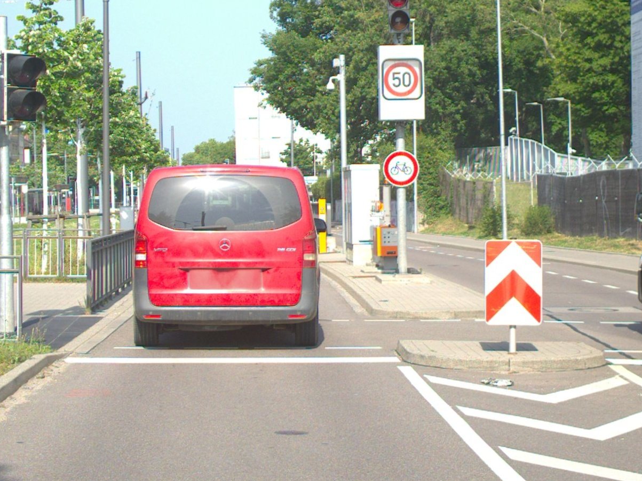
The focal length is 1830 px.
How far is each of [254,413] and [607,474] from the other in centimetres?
349

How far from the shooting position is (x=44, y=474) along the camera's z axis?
1012 centimetres

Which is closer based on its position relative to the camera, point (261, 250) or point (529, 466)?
point (529, 466)

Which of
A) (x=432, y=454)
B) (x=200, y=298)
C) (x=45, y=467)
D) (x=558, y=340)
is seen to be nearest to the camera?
(x=45, y=467)

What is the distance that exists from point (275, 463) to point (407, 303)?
14322 millimetres

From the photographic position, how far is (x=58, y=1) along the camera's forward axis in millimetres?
35384

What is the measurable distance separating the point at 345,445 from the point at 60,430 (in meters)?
1.99

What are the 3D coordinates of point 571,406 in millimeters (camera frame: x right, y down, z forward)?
(1850, 1221, 13605)

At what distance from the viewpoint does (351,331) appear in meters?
20.8

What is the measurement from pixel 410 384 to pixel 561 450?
4.05m

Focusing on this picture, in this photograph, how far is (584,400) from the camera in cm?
1401

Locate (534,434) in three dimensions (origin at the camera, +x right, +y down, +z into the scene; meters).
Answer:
(1.38, 1.25, 11.88)

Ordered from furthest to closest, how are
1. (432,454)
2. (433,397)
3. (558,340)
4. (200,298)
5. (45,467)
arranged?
(558,340), (200,298), (433,397), (432,454), (45,467)

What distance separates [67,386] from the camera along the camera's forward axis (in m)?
14.7

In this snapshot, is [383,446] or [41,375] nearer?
[383,446]

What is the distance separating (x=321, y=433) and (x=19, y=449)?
6.55 ft

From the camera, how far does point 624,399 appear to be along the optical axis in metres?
14.1

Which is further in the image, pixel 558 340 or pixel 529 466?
pixel 558 340

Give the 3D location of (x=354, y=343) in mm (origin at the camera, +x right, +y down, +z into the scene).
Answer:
(343, 1068, 19047)

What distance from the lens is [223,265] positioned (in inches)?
683

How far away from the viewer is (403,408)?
13.3m

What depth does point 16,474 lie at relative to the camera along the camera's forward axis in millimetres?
9921

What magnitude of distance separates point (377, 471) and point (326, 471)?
1.08 feet
